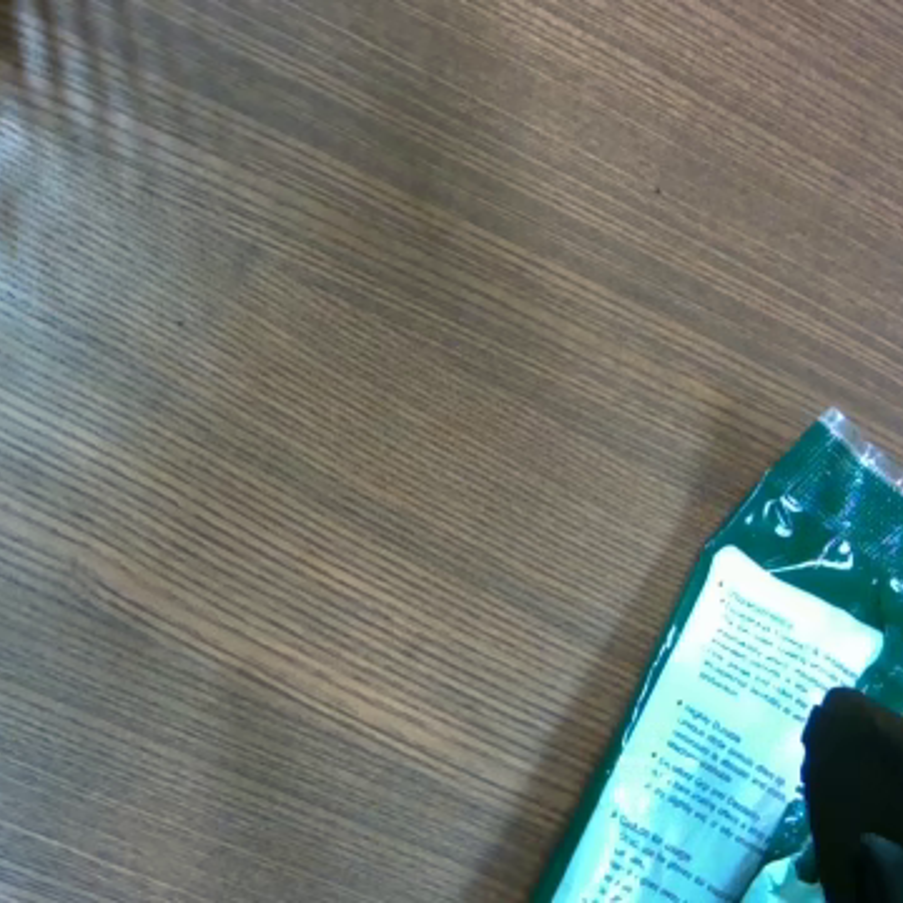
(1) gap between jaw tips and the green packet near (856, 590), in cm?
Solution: 18.9
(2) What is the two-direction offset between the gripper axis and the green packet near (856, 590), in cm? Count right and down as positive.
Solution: (13.4, 6.3)
